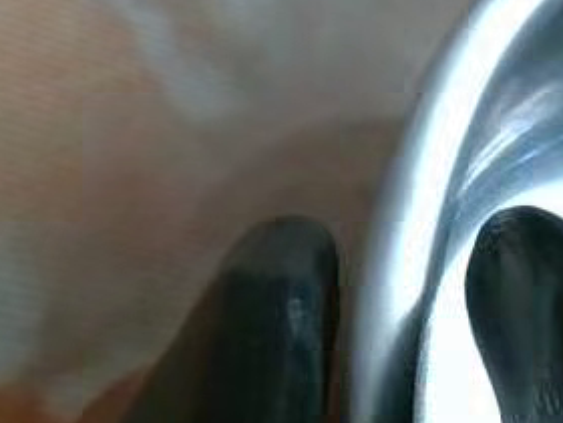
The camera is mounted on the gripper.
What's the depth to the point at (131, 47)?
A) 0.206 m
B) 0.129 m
B
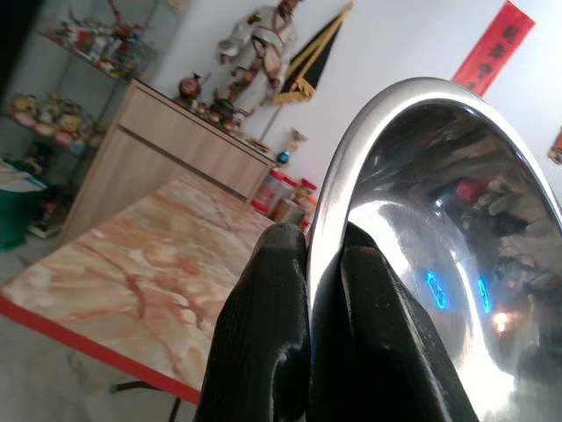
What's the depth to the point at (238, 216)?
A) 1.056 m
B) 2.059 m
A
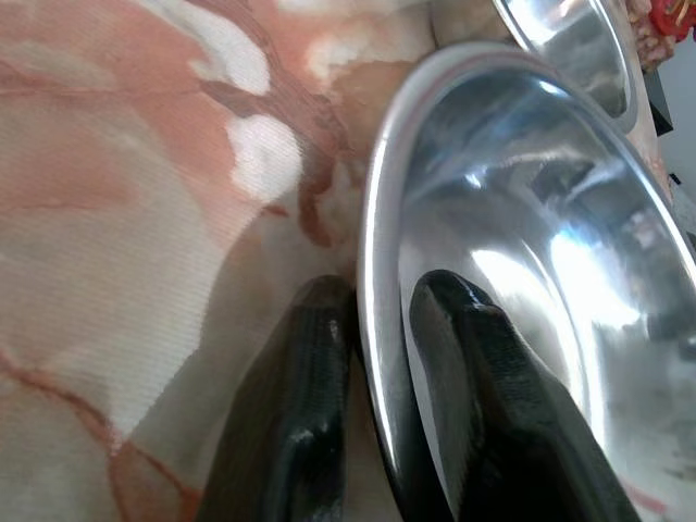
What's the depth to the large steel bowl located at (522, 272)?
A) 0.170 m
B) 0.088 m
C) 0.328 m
A
